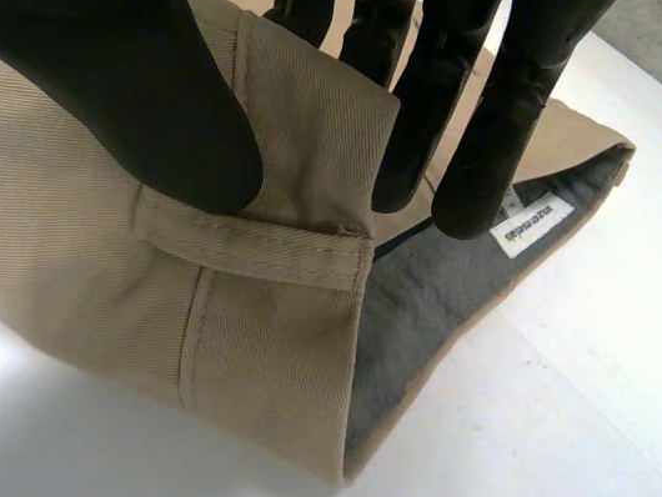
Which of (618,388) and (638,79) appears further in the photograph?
(638,79)

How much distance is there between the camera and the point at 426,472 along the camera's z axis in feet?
0.53

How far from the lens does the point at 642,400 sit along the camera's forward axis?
0.711 ft

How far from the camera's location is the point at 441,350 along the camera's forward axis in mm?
188

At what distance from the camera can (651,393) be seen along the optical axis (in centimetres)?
22.2

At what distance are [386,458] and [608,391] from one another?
0.11 meters

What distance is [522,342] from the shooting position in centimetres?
21.0

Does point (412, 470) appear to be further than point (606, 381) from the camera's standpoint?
No

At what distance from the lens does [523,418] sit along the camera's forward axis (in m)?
0.19

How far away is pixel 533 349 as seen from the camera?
0.21 metres

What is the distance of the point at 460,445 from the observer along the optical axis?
17.1 cm

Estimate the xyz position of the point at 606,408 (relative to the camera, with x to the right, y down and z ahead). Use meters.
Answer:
(0.112, 0.065, 0.206)

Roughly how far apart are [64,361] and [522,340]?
0.17 m

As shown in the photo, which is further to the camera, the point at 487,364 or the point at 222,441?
the point at 487,364

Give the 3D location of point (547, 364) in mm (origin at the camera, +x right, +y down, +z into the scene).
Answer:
(89, 47, 208)

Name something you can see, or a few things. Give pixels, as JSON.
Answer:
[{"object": "waistband", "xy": [305, 167]}, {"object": "small white label", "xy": [532, 224]}]

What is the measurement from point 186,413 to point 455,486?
0.09 metres

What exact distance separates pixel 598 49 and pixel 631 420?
0.53 m
